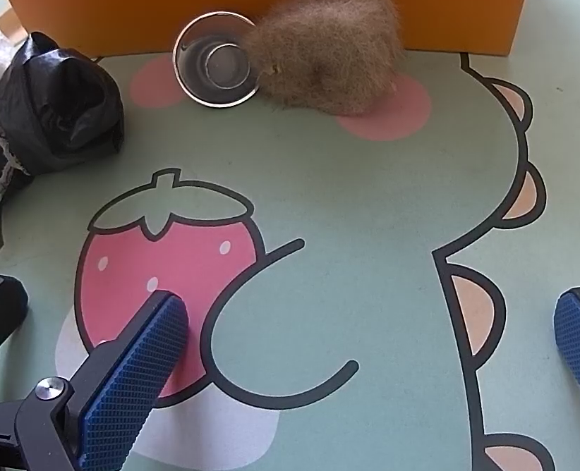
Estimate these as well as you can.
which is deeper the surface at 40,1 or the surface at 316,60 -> The surface at 40,1.
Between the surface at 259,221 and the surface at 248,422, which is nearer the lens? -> The surface at 248,422.
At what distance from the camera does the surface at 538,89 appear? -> 147 millimeters.
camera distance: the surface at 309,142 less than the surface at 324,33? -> No.
